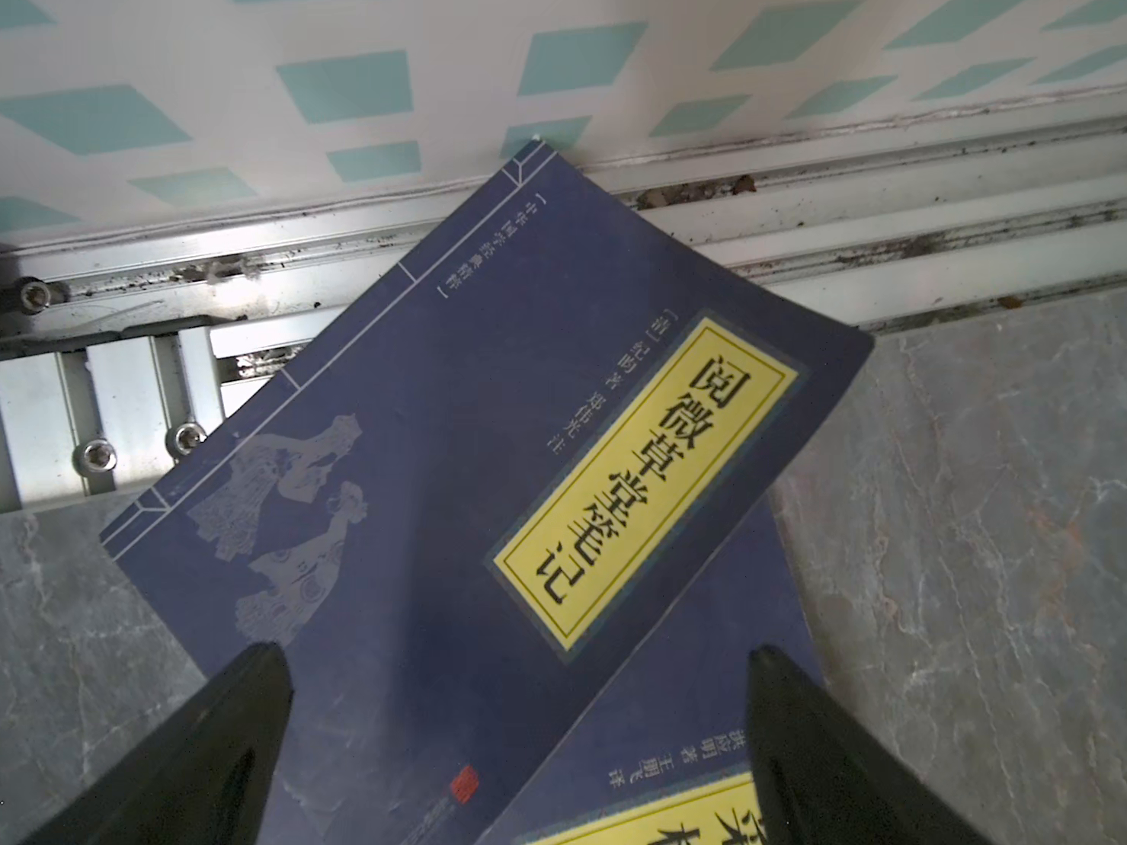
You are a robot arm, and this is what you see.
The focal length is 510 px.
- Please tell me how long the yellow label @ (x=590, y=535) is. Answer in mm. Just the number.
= 92
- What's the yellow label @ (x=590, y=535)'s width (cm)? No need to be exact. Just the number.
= 3
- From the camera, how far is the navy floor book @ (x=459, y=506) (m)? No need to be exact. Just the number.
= 0.15
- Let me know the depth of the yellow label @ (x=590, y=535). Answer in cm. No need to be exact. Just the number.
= 14
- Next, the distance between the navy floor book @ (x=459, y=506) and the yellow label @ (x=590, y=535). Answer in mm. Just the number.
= 39
